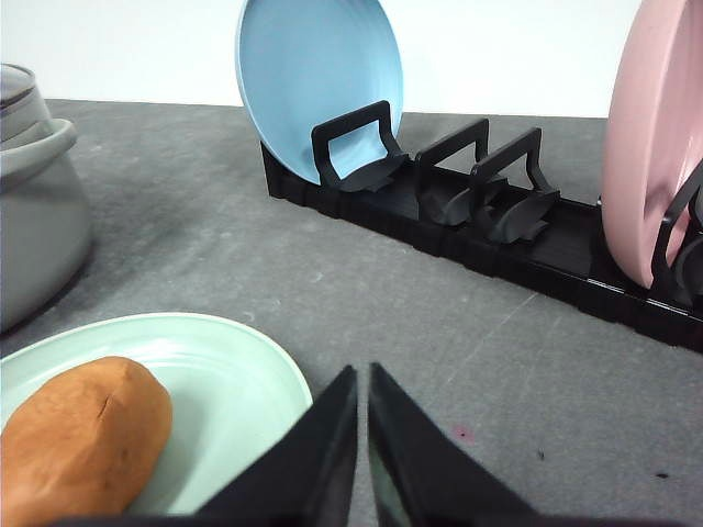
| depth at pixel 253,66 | 415 mm |
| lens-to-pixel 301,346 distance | 314 mm |
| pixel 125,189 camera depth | 531 mm |
